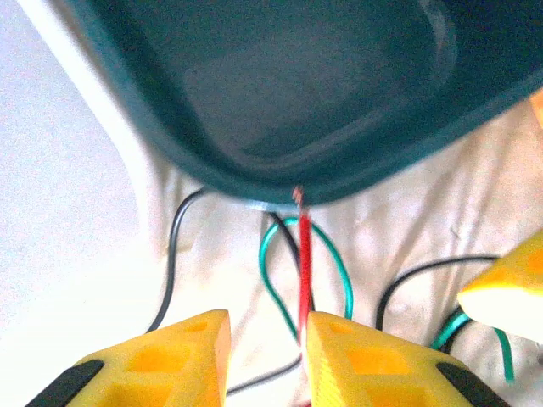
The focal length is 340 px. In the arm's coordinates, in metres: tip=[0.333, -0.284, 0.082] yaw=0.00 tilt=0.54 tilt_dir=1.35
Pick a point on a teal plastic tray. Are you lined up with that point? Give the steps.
Teal plastic tray: at (268, 97)
Where the gripper would land: (250, 287)
Gap right in the picture ~ 0.007 m
Gap up in the picture ~ 0.090 m
Picture right, in the arm's axes = (cos(yaw), sin(yaw)) = (cos(0.00), sin(0.00)) = (1.000, 0.000)
Picture up, in the arm's axes = (-sin(yaw), cos(yaw)) = (0.000, 1.000)
Move = gap right * picture right + gap up * picture up = 0.007 * (1.000, 0.000) + 0.090 * (0.000, 1.000) = (0.007, 0.090) m
Target = tip + move = (0.333, -0.284) + (0.007, 0.090) = (0.340, -0.194) m
Distance to move = sqrt(0.007**2 + 0.090**2) = 0.090 m
Lined up (within 0.02 m)? 0.090 >= 0.02, so no
